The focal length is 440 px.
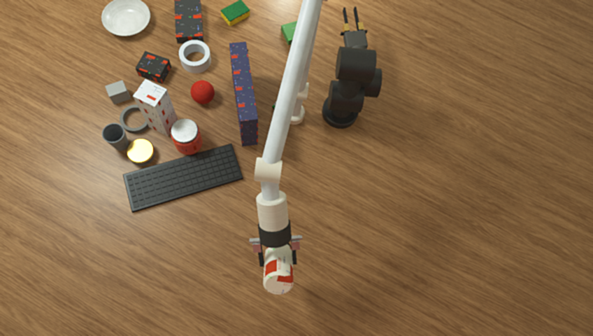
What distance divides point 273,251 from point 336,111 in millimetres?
562

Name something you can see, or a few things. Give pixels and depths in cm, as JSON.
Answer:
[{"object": "can", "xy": [141, 152], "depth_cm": 138.8}, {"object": "block", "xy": [117, 92], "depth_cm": 143.1}, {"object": "jar", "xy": [186, 136], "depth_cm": 134.9}, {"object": "sponge", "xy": [235, 12], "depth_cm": 161.0}]

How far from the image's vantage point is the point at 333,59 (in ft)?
5.30

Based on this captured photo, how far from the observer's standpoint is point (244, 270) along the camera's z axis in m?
1.32

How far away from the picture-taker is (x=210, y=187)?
1389 millimetres

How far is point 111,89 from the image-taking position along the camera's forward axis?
56.42 inches

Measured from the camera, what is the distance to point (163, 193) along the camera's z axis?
4.491ft

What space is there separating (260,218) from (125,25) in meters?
0.99

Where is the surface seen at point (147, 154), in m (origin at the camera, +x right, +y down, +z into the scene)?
(-0.474, -0.043, 1.387)

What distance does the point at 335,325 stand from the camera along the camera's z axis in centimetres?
129.0

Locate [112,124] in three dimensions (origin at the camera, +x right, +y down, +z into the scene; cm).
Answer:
(-57.4, -13.5, 136.2)

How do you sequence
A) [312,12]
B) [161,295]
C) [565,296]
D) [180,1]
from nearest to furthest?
[312,12] < [161,295] < [565,296] < [180,1]

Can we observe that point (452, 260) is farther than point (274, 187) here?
Yes

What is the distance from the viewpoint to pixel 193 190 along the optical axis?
1379 millimetres

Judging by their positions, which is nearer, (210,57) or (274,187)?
(274,187)

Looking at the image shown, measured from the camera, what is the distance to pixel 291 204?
1.41 m

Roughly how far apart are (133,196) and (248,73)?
52.2cm

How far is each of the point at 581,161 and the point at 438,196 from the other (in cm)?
56.2
